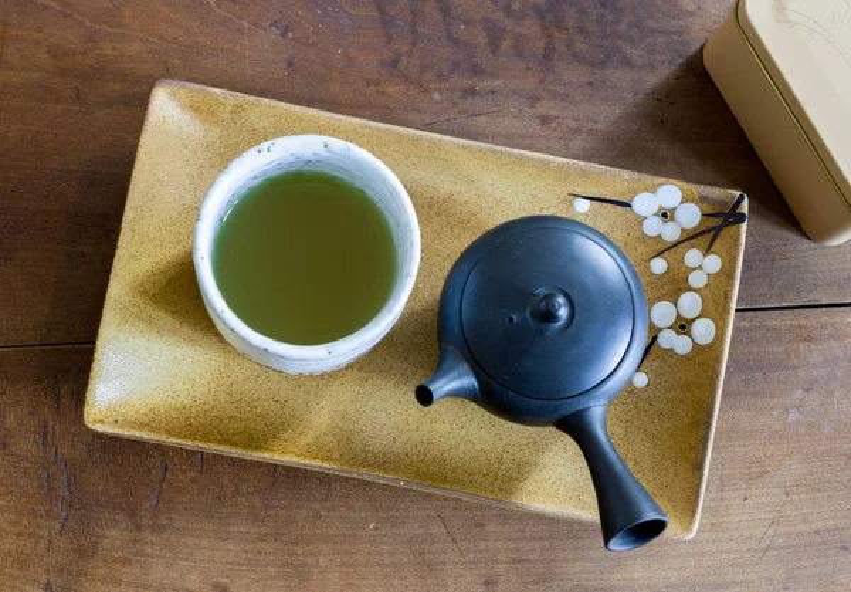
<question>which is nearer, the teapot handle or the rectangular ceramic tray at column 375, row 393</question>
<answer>The teapot handle</answer>
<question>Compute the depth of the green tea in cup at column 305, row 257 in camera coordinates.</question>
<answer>About 49.5 centimetres</answer>
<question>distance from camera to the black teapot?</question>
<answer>About 45.8 centimetres</answer>
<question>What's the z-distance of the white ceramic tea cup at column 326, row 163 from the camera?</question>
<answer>About 48.4 centimetres</answer>
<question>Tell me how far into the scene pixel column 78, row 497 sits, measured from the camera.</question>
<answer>About 54.1 centimetres</answer>
